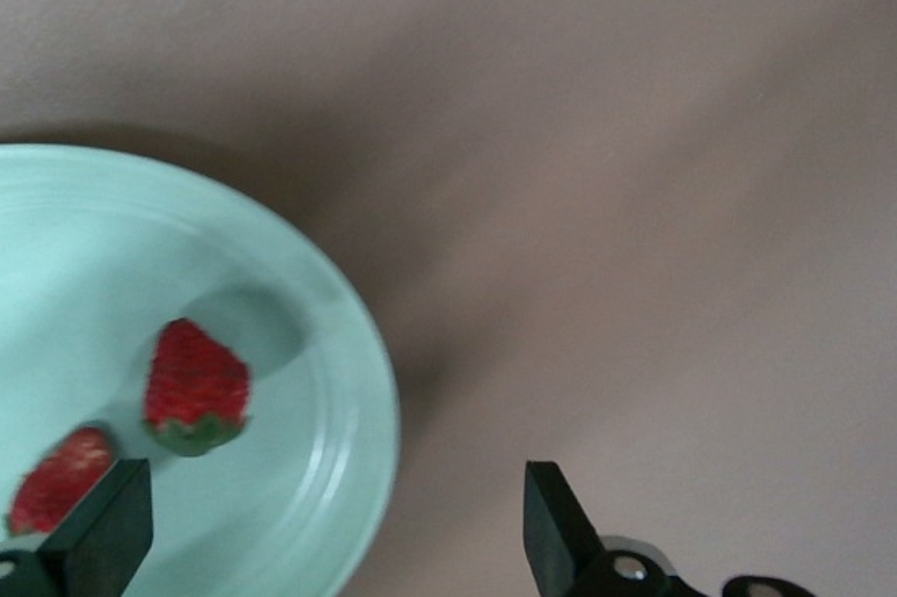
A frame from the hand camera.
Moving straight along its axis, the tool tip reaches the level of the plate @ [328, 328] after 4 cm.
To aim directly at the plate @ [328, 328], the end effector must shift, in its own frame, up.
